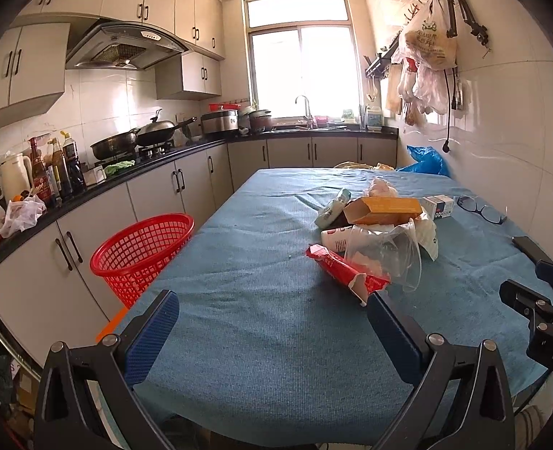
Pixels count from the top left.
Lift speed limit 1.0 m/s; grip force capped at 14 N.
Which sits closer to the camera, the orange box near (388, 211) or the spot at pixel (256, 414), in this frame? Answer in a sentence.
Depth-wise, of the orange box near (388, 211) and the spot at pixel (256, 414), the nearer is the spot at pixel (256, 414).
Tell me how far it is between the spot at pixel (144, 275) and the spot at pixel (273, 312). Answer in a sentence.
The distance separating the spot at pixel (144, 275) and the spot at pixel (273, 312) is roughly 19.5cm.
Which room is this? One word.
Kitchen
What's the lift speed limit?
1.0 m/s
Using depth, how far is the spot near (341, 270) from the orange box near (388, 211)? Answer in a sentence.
Measured point to point, the spot near (341, 270) and the orange box near (388, 211) are 11.4cm apart.
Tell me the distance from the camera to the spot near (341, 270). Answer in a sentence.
The picture puts the spot near (341, 270) at a depth of 18.3cm.
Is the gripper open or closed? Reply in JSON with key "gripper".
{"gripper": "open"}
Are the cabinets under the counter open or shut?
They are shut
